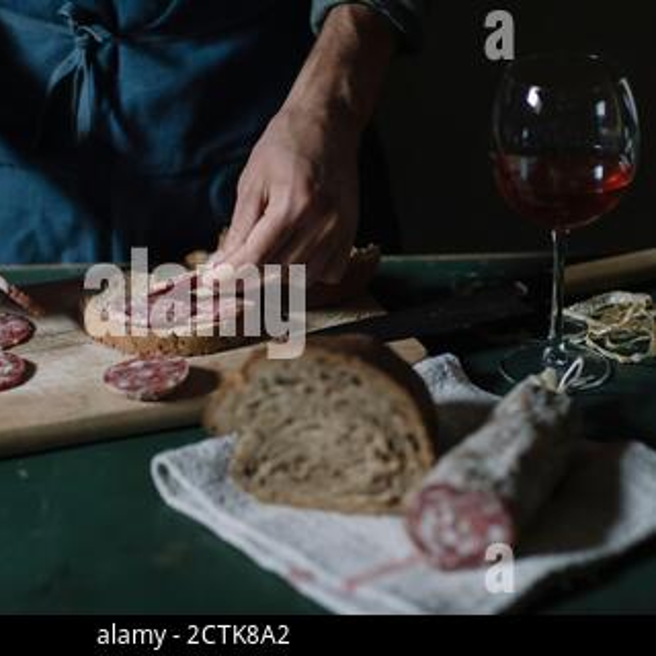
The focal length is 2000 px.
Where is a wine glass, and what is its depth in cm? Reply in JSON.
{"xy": [564, 173], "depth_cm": 133.7}
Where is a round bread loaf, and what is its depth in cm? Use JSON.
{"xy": [329, 427], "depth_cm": 120.8}
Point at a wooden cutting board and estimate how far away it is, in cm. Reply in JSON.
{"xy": [54, 378], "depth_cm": 141.0}
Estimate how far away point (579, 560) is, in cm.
114.5
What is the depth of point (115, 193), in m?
1.68
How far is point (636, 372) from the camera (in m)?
1.40
